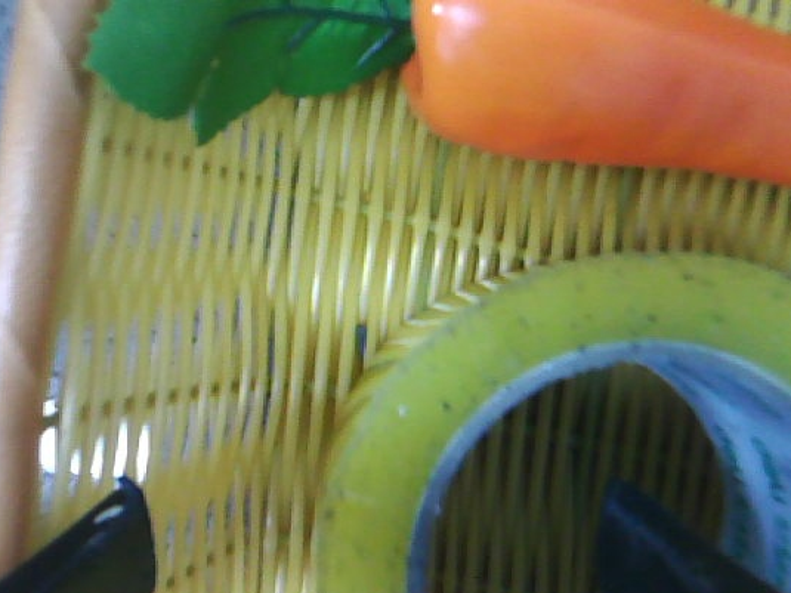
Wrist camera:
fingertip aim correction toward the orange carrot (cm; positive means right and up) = [5.0, 6.7]
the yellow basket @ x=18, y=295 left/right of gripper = left
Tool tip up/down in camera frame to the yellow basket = up
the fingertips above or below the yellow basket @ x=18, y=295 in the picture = below
